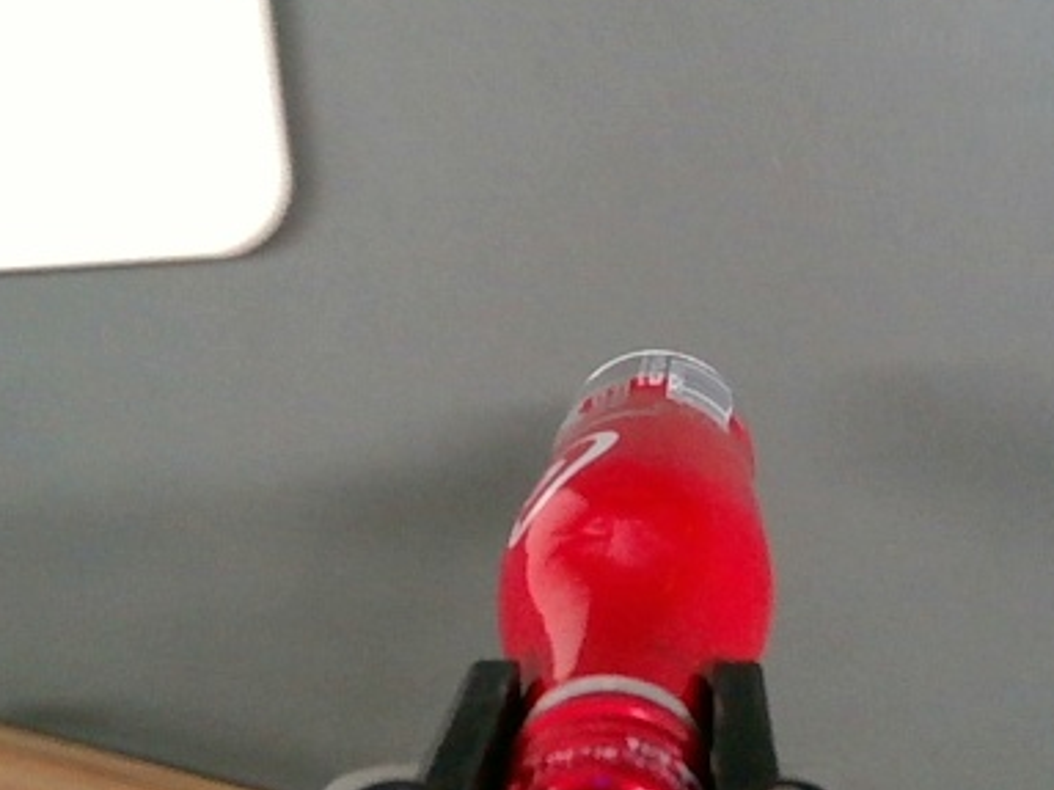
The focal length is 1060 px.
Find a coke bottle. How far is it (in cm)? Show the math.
Position in the image: (634, 562)
Endpoints: (506, 652), (754, 657)
Size in pixels = √((754 − 506)² + (657 − 652)²) = 248 px
True size ≈ 3.8 cm
Depth = focal length × true size / size in pixels = 1060 × 3.8 / 248 = 16.2 cm
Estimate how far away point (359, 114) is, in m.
0.429
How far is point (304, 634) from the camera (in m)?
0.471
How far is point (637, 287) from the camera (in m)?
0.437
